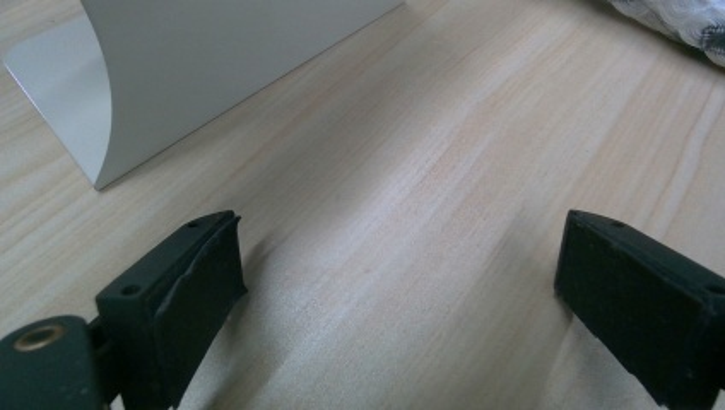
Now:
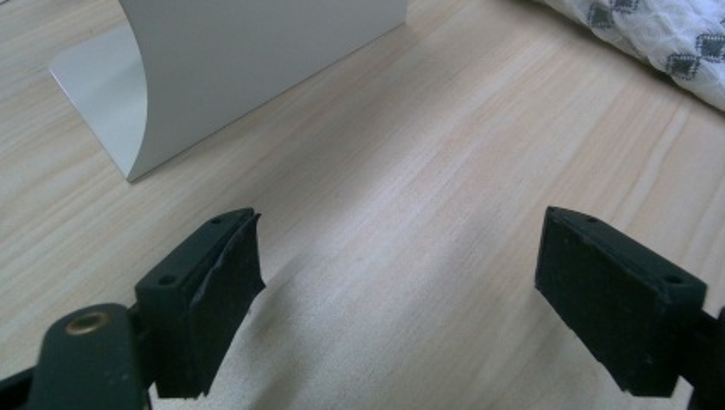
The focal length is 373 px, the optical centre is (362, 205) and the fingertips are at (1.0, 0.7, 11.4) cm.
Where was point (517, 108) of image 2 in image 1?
[535, 93]
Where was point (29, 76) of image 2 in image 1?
out of view
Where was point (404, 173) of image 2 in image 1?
[413, 169]
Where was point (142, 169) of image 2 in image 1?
[112, 175]
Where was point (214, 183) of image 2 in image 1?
[197, 188]
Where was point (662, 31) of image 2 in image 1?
[696, 1]
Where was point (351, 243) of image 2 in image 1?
[356, 253]
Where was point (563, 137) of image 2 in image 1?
[589, 123]
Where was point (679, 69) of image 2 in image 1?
[715, 43]
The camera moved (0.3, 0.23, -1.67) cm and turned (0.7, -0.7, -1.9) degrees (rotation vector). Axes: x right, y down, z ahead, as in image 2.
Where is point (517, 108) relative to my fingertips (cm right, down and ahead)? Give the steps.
Match in image 1: (535, 93)
Lens distortion: small
Without the rotation = (535, 93) rotated by (-0.7, 0.7, 1.9) degrees = (544, 103)
Parallax in x = 544 − 517 = 27 px
Pixels from centre = 544 − 362 = 182 px
Depth = (focal length × move right − pixels from centre × move ahead) / parallax = (373 × 0.3 − 182 × (-1.67)) / 27 = (111.9 − (-303.94)) / 27 = 415.84 / 27 = 15.4 cm
Right of the camera = (x − centre x) × depth / focal length = (517 − 362) × 15.4 / 373 = 6.4 cm
Down from the camera = (y − centre y) × depth / focal length = (108 − 205) × 15.4 / 373 = -4.0 cm
From the fingertips = (right, down, depth) − fingertips = (6.4, -4.0, 15.4) − (1.0, 0.7, 11.4) = (5.4, -4.7, 4.0) cm
If I closed now, would that point be between the fingertips? no
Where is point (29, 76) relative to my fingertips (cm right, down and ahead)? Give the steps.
Match in image 1: out of view, so can't triangulate
Depth ≈ 15.8 cm
Right of the camera ≈ -14.3 cm
Down from the camera ≈ -5.5 cm
From the fingertips = (right, down, depth) − fingertips = (-14.3, -5.5, 15.8) − (1.0, 0.7, 11.4) = (-15.3, -6.2, 4.4) cm
If I closed now, would that point be between the fingertips? no
